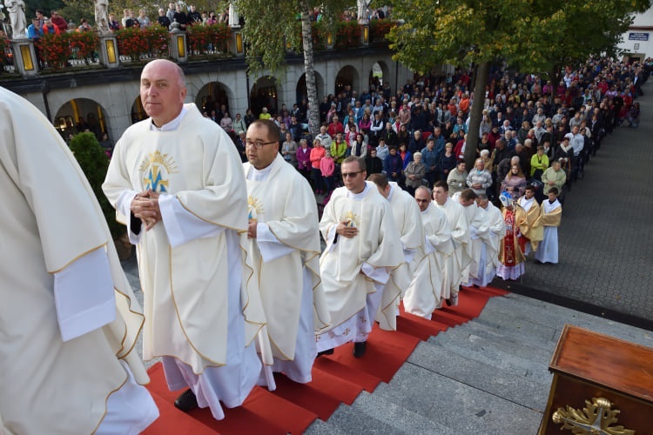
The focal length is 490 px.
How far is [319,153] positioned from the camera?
1316cm

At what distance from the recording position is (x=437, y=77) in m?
24.8

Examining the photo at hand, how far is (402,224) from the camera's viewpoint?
543 cm

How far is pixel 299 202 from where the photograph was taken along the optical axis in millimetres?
3611

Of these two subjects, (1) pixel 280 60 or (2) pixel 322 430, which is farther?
(1) pixel 280 60

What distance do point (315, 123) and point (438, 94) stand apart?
7.02 meters

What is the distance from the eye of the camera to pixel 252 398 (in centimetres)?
337

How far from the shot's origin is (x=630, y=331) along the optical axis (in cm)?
694

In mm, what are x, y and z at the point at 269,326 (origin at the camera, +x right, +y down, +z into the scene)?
(-422, 808, 3656)

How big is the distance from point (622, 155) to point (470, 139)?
31.0 ft

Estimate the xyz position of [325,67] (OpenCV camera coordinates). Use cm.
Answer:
(-6, -652, 2147)

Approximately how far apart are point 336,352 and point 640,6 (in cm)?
1176

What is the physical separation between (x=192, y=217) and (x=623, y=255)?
1050 cm

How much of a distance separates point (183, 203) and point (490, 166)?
34.5ft

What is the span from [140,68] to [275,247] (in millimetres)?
13822

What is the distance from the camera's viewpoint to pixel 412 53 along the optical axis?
1263 centimetres

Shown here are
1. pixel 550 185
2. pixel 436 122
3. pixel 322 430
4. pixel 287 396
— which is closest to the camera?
pixel 322 430

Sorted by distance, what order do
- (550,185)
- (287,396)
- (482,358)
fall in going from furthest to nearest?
1. (550,185)
2. (482,358)
3. (287,396)

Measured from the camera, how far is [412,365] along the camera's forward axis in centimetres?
433

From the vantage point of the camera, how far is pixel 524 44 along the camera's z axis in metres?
10.8

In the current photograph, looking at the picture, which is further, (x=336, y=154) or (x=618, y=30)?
(x=618, y=30)

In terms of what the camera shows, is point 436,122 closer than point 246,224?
No

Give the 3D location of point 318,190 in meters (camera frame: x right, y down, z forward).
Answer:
(-0.23, -0.76, 13.70)
